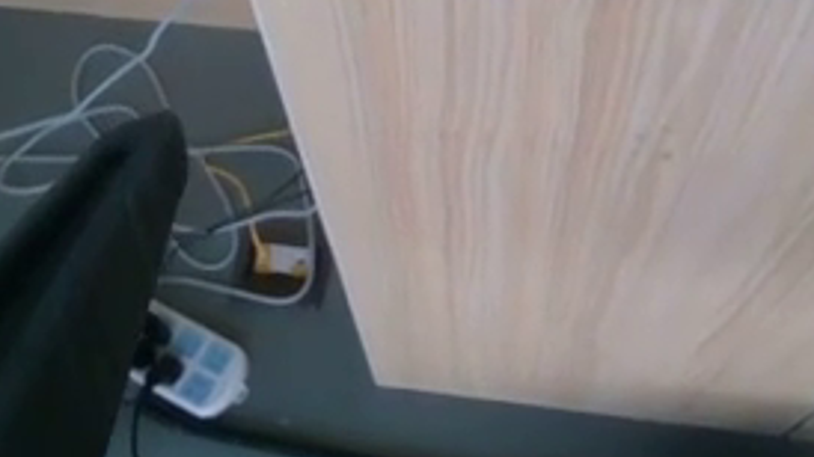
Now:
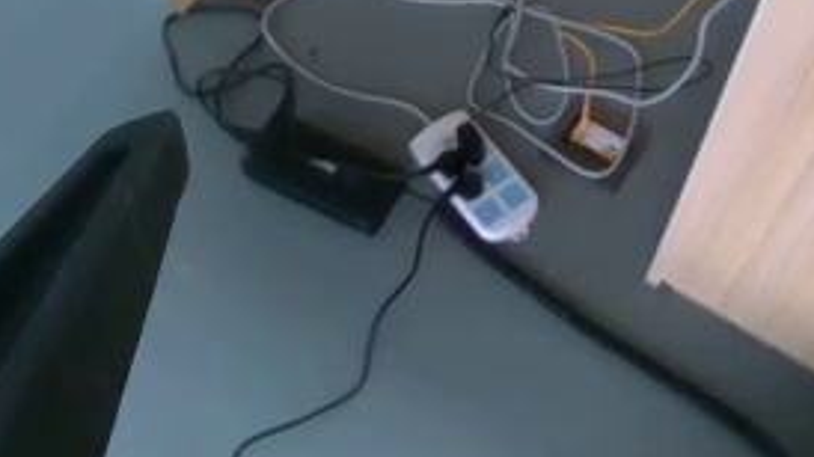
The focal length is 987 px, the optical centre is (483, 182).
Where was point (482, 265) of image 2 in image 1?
[213, 444]
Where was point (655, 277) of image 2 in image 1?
[383, 384]
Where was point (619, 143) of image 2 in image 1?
[305, 255]
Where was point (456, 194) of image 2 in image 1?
[157, 383]
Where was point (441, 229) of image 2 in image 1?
[154, 427]
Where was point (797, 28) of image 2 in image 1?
[355, 180]
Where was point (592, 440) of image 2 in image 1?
out of view
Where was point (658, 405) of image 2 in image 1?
out of view
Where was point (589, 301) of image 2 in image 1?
[333, 432]
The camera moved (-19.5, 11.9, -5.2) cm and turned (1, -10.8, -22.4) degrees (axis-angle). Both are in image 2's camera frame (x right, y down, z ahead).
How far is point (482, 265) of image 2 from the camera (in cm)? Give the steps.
In image 1: (213, 444)
Lens distortion: small
Corrected for the turn = (213, 444) rotated by (-1, 10.8, 22.4) degrees = (322, 368)
Shift in x = 322 - 482 = -160 px
Pixels from centre = 322 - 483 = -161 px
Depth = (focal length * move right - pixels from centre * move ahead) / shift = (987 * (-19.5) - (-161) * (-5.2)) / (-160) = (-19246.5 - 837.2) / (-160) = -20083.7 / (-160) = 125.5 cm
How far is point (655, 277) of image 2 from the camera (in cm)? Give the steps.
In image 1: (383, 384)
Lens distortion: small
Corrected for the turn = (383, 384) rotated by (-1, 10.8, 22.4) degrees = (492, 383)
Shift in x = 492 - 655 = -163 px
Pixels from centre = 492 - 483 = 9 px
Depth = (focal length * move right - pixels from centre * move ahead) / shift = (987 * (-19.5) - 9 * (-5.2)) / (-163) = (-19246.5 - (-46.8)) / (-163) = -19199.7 / (-163) = 117.8 cm
